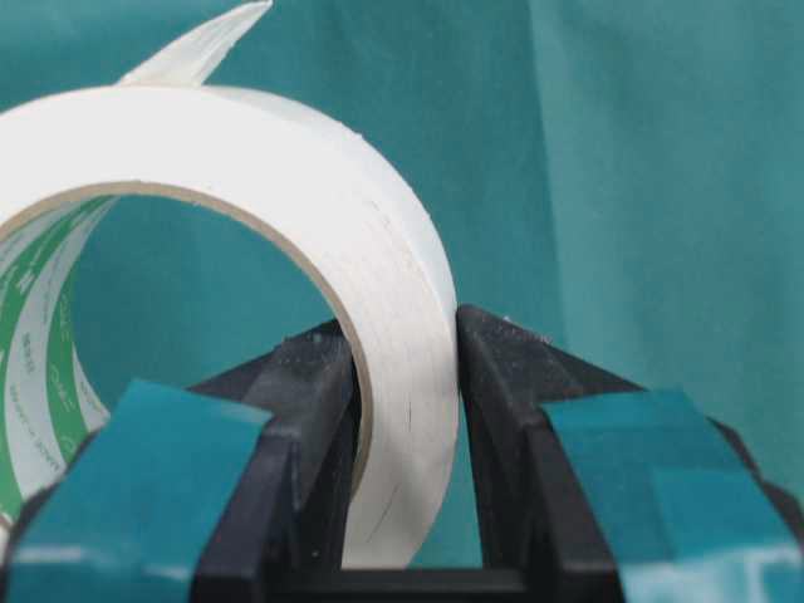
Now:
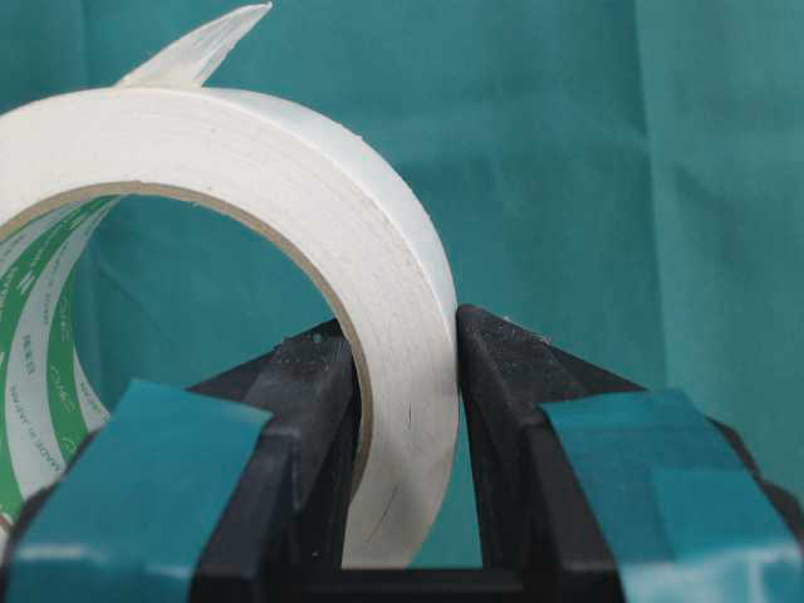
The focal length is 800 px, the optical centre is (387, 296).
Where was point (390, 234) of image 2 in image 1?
moved
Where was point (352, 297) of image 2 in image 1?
moved
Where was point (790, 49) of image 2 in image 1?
out of view
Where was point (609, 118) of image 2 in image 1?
out of view
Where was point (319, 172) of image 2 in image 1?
moved
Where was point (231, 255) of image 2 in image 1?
hidden
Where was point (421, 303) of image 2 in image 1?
moved
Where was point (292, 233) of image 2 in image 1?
moved
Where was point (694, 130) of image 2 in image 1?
out of view
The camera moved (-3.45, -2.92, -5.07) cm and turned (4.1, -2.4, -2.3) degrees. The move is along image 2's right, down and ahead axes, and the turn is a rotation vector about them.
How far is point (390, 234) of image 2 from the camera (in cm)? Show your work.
Same point in image 1: it moved, so can't triangulate
Estimated depth ≈ 12.3 cm
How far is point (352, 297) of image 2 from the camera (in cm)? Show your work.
Same point in image 1: it moved, so can't triangulate
Estimated depth ≈ 12.6 cm
